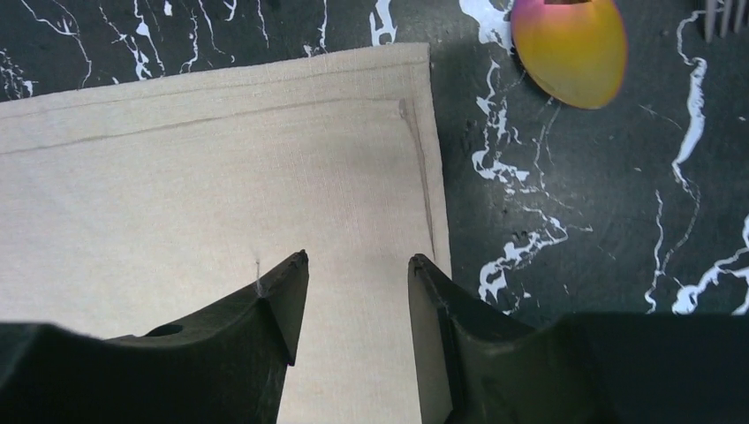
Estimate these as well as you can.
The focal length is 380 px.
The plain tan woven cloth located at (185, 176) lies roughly 156 mm from the fingertips.
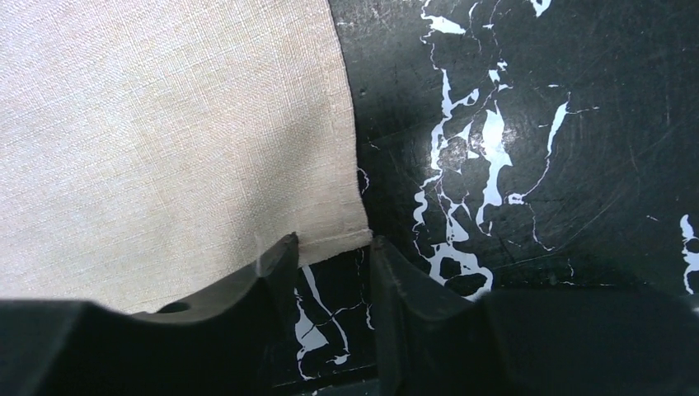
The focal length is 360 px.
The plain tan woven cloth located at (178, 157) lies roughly 73 mm from the fingertips.
